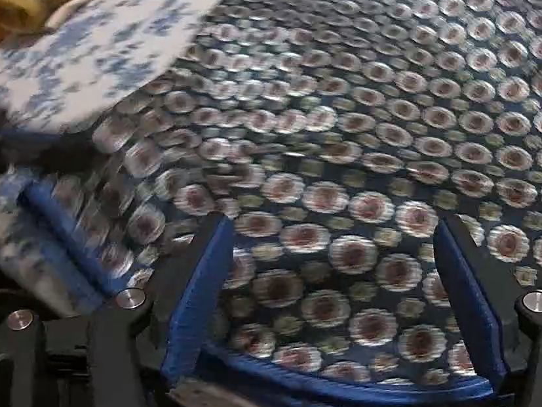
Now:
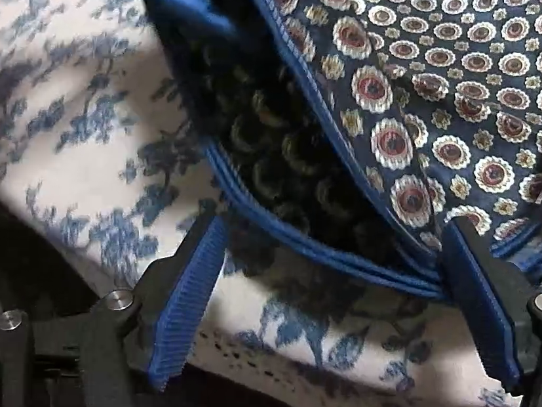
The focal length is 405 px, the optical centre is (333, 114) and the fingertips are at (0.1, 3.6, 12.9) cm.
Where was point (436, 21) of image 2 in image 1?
[466, 80]
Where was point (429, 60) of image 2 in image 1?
[467, 127]
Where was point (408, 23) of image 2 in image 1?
[438, 86]
